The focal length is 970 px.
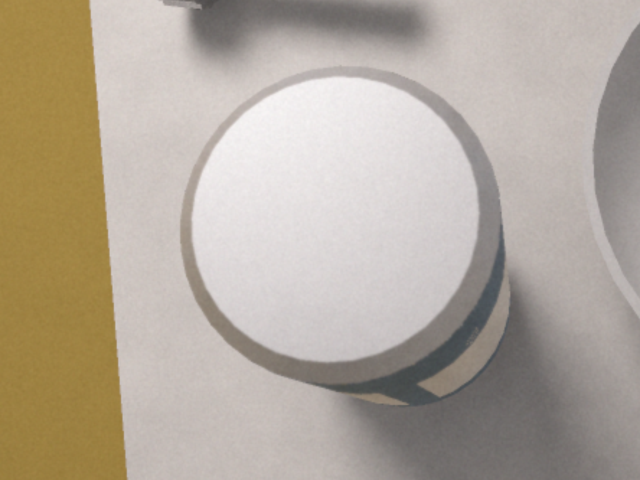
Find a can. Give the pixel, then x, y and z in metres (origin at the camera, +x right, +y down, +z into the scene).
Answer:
(350, 237), at (0.006, -0.001, 0.190)

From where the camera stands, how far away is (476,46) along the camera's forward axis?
321 mm

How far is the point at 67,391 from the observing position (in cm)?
32.8

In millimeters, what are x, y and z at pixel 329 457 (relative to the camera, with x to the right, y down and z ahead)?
(3, 68, 304)

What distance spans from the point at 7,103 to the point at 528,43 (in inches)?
7.38

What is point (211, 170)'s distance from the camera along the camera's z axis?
19.9 centimetres

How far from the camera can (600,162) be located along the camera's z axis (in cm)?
27.8

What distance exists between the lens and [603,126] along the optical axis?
27.9 cm

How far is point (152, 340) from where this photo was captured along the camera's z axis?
1.062 feet

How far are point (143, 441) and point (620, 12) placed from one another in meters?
0.209

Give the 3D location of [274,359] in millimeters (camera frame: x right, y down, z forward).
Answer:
(-9, 23, 190)

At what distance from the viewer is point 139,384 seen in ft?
1.055

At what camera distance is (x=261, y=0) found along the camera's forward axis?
1.119ft
